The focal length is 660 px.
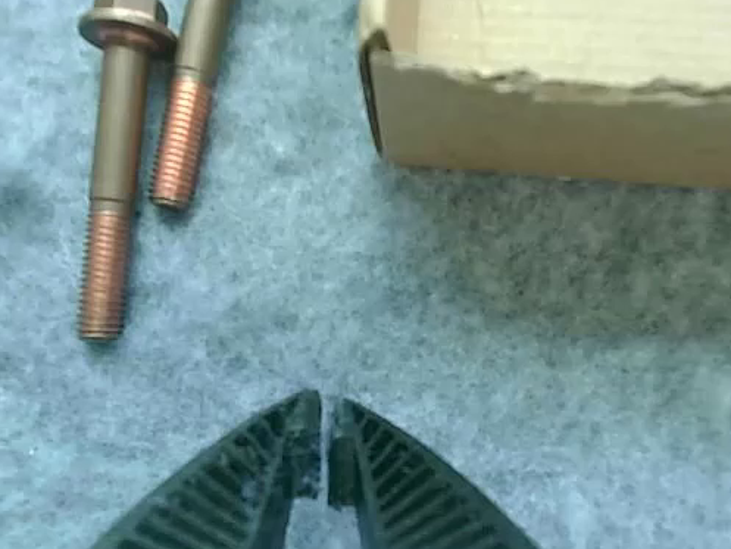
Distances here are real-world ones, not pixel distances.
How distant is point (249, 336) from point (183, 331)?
0.015 metres

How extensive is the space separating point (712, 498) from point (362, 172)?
98mm

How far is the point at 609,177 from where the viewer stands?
139 millimetres

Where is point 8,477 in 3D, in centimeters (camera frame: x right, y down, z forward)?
(-7.6, 4.3, 14.1)

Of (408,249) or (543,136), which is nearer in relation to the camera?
(543,136)

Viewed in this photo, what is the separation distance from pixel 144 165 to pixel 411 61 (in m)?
0.080

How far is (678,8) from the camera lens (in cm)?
14.6

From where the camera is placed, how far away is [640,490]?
5.18 inches

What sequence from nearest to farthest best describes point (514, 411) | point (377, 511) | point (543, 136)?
point (377, 511) → point (543, 136) → point (514, 411)

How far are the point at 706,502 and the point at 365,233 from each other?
88 mm

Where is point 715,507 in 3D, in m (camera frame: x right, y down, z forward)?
(0.069, 0.046, 0.130)

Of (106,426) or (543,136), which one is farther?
(106,426)

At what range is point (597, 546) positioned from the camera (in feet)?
0.428

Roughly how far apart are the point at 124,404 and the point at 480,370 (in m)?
0.076

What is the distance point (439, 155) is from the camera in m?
0.135

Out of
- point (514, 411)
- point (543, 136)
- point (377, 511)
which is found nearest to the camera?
point (377, 511)

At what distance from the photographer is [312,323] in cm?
14.2

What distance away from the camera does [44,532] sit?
0.455ft

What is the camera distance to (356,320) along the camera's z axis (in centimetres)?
14.1

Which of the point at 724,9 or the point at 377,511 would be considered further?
the point at 724,9

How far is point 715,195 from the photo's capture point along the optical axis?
14.0cm

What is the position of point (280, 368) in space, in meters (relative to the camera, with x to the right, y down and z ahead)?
(-0.018, 0.020, 0.141)

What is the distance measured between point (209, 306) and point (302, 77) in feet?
0.183
